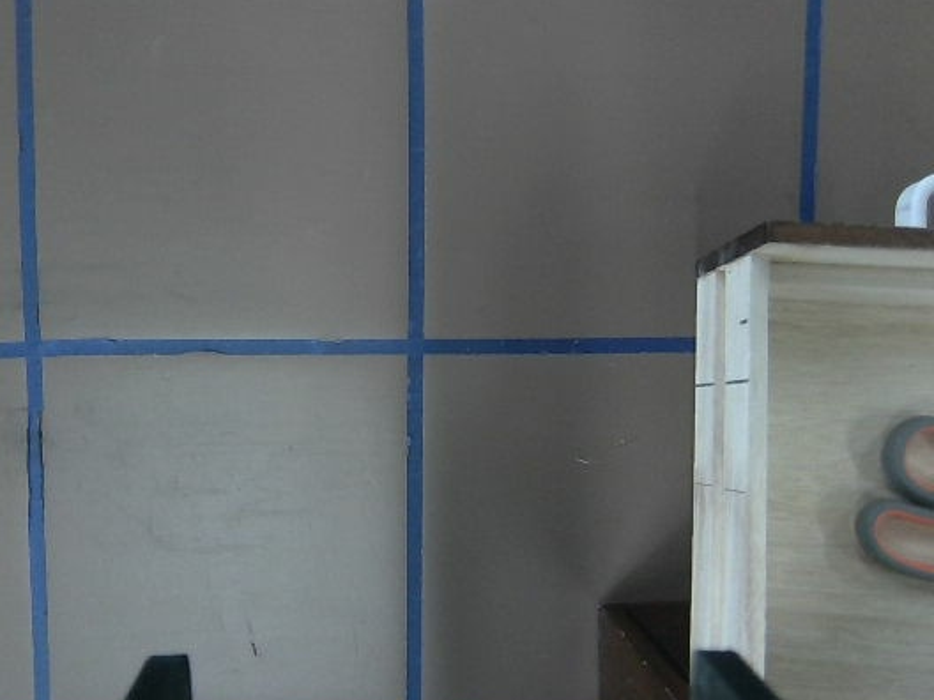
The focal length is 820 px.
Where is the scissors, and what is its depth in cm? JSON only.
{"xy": [892, 525], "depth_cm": 39.3}
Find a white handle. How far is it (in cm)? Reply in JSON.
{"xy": [908, 198], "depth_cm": 37.4}
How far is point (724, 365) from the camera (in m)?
0.38
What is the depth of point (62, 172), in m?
0.51
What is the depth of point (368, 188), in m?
0.51
